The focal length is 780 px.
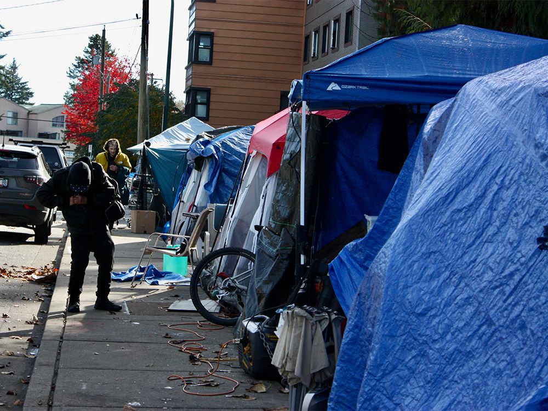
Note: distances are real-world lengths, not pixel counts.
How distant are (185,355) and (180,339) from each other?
646 mm

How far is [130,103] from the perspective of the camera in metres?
35.5

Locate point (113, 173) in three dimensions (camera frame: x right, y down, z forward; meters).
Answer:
(-3.22, -0.64, 15.66)

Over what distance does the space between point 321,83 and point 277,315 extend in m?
1.95

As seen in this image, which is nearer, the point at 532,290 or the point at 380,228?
the point at 532,290

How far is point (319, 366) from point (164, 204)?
14.5 meters

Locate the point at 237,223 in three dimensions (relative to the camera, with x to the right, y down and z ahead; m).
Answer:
(-0.48, 0.24, 10.23)

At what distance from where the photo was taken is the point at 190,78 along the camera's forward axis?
3403 cm

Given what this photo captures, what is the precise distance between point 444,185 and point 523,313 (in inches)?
38.1

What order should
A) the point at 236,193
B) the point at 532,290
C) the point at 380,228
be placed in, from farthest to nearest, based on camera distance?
the point at 236,193
the point at 380,228
the point at 532,290

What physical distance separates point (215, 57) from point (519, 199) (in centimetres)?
3070

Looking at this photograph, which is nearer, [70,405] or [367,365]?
[367,365]

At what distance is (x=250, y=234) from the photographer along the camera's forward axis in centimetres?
961

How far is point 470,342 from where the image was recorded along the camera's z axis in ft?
11.3

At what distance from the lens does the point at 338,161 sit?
25.9ft

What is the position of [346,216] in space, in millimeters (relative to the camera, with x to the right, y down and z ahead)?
(736, 114, 7918)

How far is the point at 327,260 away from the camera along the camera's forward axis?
758 centimetres

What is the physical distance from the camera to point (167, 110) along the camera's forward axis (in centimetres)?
2920

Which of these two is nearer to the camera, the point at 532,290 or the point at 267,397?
the point at 532,290

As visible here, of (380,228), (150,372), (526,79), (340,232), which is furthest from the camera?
(340,232)

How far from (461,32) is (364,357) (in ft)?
14.3

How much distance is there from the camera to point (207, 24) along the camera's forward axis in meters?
33.5

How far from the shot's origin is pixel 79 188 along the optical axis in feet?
26.9
